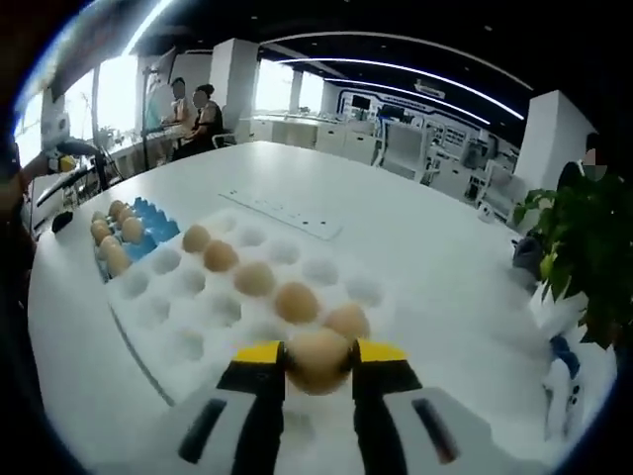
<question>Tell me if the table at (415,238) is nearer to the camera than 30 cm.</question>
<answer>No</answer>
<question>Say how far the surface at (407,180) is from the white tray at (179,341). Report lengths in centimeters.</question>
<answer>84.1 cm</answer>
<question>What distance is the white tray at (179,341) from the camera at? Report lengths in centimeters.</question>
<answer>13.2 cm</answer>
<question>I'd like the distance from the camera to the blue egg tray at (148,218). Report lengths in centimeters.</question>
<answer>27.4 cm</answer>
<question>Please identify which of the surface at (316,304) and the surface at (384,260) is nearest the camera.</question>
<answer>The surface at (316,304)</answer>
